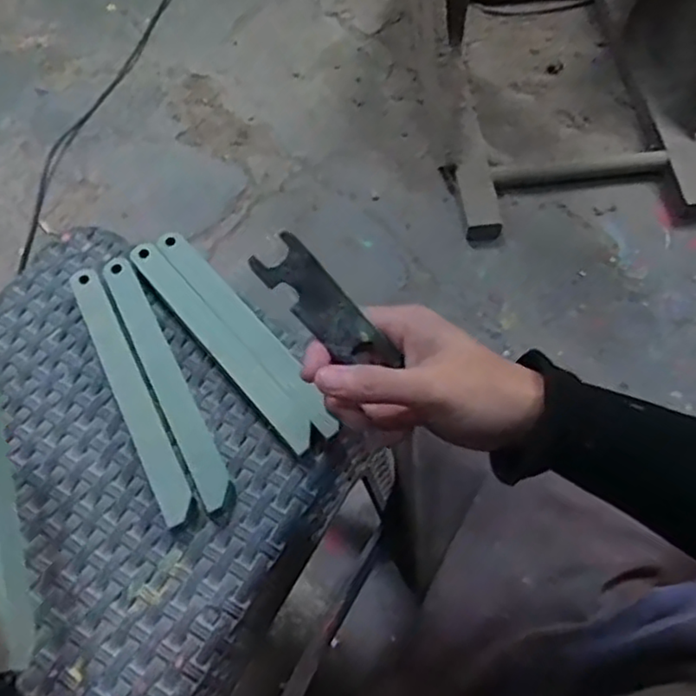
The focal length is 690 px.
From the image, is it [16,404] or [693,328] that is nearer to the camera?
[16,404]

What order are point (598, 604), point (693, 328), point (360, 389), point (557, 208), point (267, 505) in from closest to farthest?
point (360, 389) < point (267, 505) < point (598, 604) < point (693, 328) < point (557, 208)

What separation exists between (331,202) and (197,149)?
0.26 meters

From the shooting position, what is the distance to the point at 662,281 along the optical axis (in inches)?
41.85

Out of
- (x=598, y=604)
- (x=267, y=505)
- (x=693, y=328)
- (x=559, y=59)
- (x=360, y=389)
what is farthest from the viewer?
(x=559, y=59)

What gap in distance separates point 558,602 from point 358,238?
0.71 m

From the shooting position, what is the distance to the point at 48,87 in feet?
4.29

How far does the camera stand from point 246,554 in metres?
0.41

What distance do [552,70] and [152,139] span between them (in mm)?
750

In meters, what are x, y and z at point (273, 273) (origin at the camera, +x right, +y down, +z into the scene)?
(-0.039, -0.039, 0.357)

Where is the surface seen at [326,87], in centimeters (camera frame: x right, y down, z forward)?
(-3.9, -48.5, 127.5)

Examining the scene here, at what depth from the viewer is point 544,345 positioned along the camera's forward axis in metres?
1.02

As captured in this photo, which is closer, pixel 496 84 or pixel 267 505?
pixel 267 505

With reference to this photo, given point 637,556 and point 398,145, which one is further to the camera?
point 398,145

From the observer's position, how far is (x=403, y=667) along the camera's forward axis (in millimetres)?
569

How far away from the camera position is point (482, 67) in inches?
49.62

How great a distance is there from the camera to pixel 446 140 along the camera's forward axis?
3.796 feet

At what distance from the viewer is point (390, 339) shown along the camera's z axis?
37.5 cm

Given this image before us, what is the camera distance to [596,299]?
3.476 feet

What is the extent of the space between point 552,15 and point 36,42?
3.295 feet

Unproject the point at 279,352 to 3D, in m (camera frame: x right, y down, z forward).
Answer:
(-0.046, 0.003, 0.458)

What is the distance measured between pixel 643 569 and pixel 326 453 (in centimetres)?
27.8

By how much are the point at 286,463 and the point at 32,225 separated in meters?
0.91
